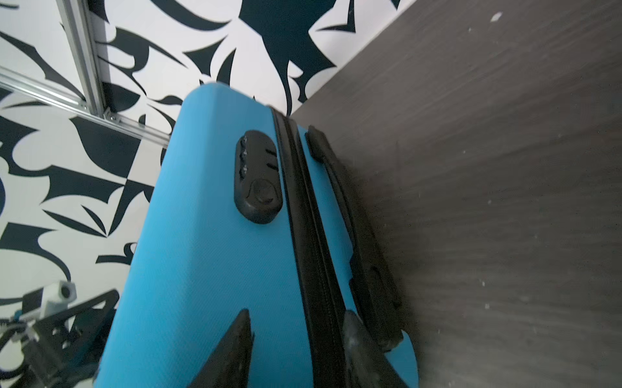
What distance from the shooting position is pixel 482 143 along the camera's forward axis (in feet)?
0.61

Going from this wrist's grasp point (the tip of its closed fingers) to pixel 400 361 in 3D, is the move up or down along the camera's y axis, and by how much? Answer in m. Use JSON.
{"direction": "down", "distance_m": 0.066}

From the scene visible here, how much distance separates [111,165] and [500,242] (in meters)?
0.83

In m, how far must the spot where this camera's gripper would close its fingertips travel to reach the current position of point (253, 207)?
0.06

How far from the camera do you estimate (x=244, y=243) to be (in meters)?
0.12

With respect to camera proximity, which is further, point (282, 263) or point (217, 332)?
point (282, 263)

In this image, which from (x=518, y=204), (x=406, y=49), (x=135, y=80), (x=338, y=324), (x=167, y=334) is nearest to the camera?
(x=167, y=334)

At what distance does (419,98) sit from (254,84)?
36.4 centimetres

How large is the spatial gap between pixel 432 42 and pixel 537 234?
0.22 metres

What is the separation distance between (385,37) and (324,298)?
0.36 m

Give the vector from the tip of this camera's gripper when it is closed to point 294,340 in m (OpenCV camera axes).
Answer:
(-0.001, 0.015, 0.010)

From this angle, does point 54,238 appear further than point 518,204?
Yes

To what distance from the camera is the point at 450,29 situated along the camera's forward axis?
23.9 centimetres

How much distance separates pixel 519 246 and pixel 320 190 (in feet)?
0.47

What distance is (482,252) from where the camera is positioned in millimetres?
165

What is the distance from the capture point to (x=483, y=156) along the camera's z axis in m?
0.18

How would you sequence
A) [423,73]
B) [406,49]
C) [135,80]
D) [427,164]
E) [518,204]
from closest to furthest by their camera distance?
1. [518,204]
2. [427,164]
3. [423,73]
4. [406,49]
5. [135,80]

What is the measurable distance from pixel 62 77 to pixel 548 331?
34.92 inches

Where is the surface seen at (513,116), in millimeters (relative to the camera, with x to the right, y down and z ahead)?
(172, -58, 173)

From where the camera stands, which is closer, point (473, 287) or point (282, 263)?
point (282, 263)

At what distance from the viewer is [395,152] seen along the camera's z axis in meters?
0.25

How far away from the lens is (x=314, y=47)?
400 mm

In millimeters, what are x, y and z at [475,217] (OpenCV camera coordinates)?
(143, 17, 175)

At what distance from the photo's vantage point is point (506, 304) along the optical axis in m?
0.15

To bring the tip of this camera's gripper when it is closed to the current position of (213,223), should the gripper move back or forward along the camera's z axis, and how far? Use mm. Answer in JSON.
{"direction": "forward", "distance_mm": 27}

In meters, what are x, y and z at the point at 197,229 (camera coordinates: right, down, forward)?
(-0.053, 0.017, 0.115)

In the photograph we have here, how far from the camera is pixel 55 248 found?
1.722 ft
